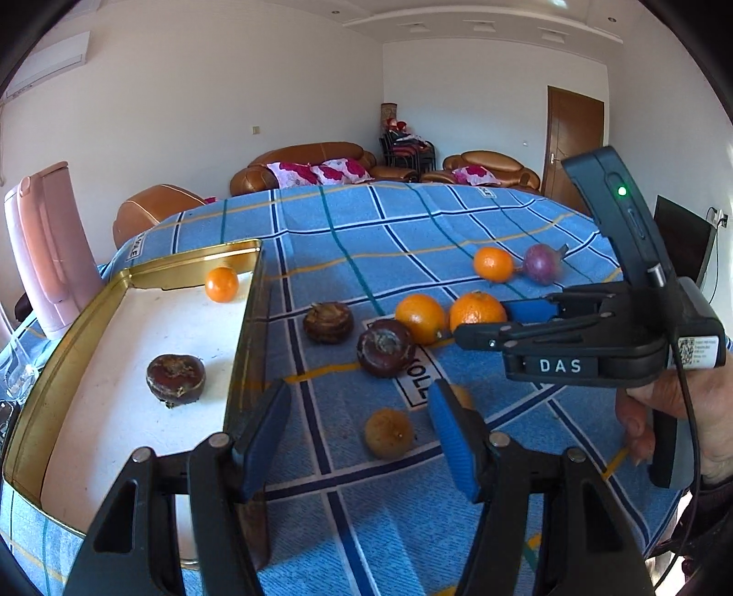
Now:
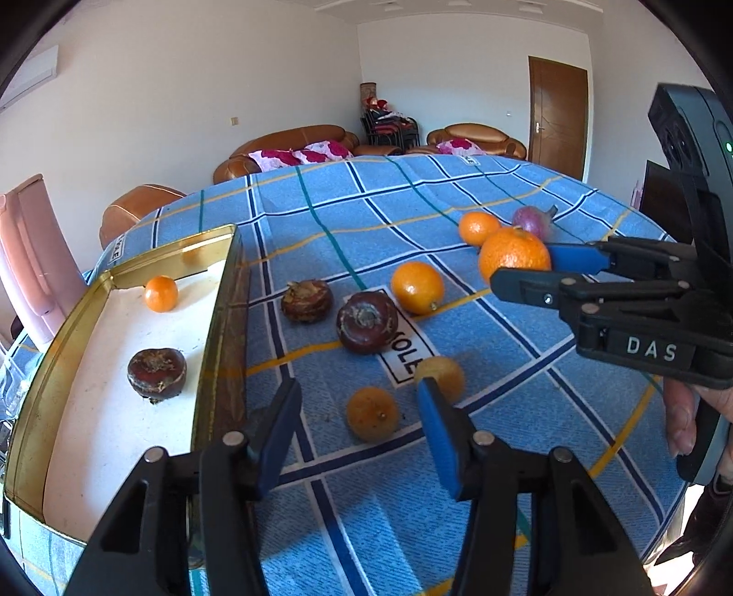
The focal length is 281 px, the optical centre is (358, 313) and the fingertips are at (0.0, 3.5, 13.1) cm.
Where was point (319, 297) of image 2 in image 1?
[341, 320]
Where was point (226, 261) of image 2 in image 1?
[252, 275]
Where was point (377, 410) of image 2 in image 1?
[395, 430]
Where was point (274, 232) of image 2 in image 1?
[296, 250]
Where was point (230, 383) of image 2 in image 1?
[252, 396]
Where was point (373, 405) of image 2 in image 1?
[391, 425]
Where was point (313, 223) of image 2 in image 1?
[333, 245]
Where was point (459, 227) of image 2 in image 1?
[474, 260]
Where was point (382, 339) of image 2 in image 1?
[400, 364]
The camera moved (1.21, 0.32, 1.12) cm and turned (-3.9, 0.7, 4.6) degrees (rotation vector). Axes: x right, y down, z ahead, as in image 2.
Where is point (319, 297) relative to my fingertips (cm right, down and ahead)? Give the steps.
Match in image 1: (341, 320)
Lens distortion: small
With the camera's turn undone = (341, 320) rotated by (3.9, -0.7, -4.6) degrees = (337, 302)
Shift in x = 337 - 319 = 18 px
Pixels from centre = 337 - 358 = -21 px
Depth = (focal length * move right - pixels from centre * move ahead) / shift = (281 * 1.21 - (-21) * 1.12) / 18 = (340.01 - (-23.52)) / 18 = 363.53 / 18 = 20.2 cm
Right of the camera = (x - centre x) * depth / focal length = (319 - 358) * 20.2 / 281 = -2.8 cm
Down from the camera = (y - centre y) * depth / focal length = (297 - 313) * 20.2 / 281 = -1.2 cm
From the fingertips = (right, down, depth) - fingertips = (-2.8, -1.2, 20.2) - (0.0, 3.5, 13.1) = (-2.8, -4.7, 7.1) cm
Between the fingers? no
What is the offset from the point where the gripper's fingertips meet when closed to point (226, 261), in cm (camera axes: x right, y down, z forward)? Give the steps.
Match in image 1: (252, 275)
Lens distortion: too large to triangulate
Estimated depth ~ 19.1 cm
Right of the camera ~ -9.9 cm
Down from the camera ~ -3.9 cm
From the fingertips = (right, down, depth) - fingertips = (-9.9, -3.9, 19.1) - (0.0, 3.5, 13.1) = (-9.9, -7.4, 6.0) cm
Between the fingers? no
